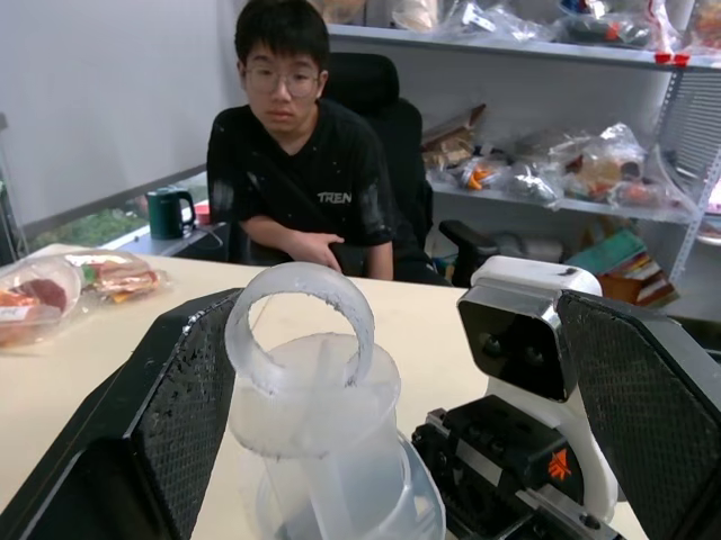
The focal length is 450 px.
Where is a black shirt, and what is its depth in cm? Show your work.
Pixel: (329, 188)
Edges: (209, 150), (387, 180)
Span in pixels = sqrt((387 - 209)**2 + (180 - 150)**2) = 181 px
Actual span ~ 42.1 cm
Distance = focal length * actual span / span in pixels = 450 * 42.1 / 181 = 104.7 cm
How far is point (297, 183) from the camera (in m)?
1.015
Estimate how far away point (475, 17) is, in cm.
123.6
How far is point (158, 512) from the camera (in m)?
0.062
